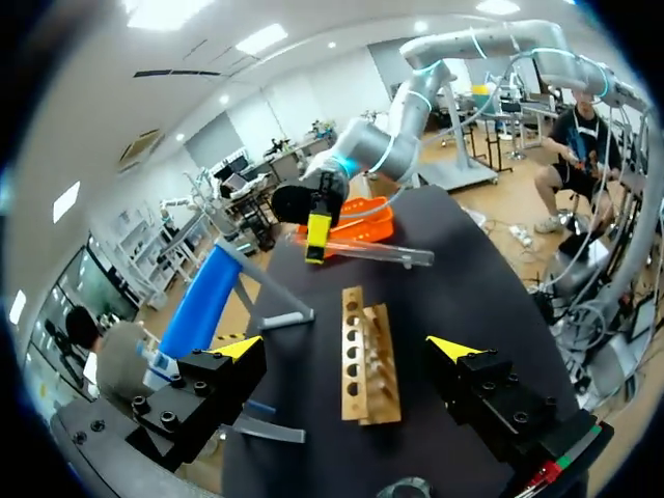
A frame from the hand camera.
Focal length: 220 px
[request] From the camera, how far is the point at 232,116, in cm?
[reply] 403.1 cm
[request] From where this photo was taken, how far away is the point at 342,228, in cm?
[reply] 59.5 cm
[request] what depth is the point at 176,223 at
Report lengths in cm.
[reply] 398.7 cm
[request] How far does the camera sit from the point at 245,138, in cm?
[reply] 444.9 cm
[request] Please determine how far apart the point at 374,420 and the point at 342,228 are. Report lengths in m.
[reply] 0.465 m
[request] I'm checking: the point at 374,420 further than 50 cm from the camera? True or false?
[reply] False
